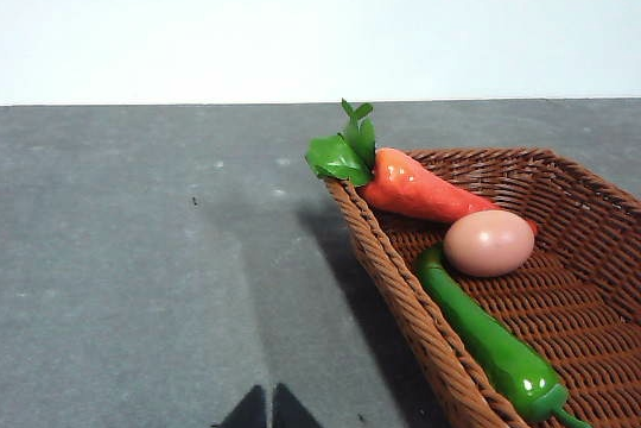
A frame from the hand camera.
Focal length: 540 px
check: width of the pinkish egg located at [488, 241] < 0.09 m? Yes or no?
Yes

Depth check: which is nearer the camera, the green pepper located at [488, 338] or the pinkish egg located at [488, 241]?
green pepper

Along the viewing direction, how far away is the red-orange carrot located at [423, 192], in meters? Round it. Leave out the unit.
0.38

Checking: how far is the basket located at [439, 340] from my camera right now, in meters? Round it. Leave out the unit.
0.23

